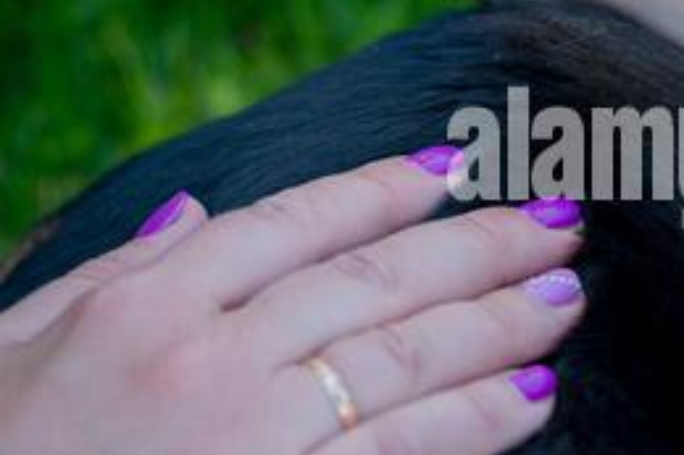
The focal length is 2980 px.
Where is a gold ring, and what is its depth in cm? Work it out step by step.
Location: (335, 393)
Edges: (314, 356), (356, 424)
Apparent span = sqrt((356 - 314)**2 + (424 - 356)**2) = 80 px
Physical span ~ 1.9 cm
Distance from the camera = focal length * physical span / apparent span = 2980 * 1.9 / 80 = 70.8 cm
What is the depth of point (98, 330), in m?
0.720
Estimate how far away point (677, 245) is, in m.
0.739
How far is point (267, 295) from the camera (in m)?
0.718
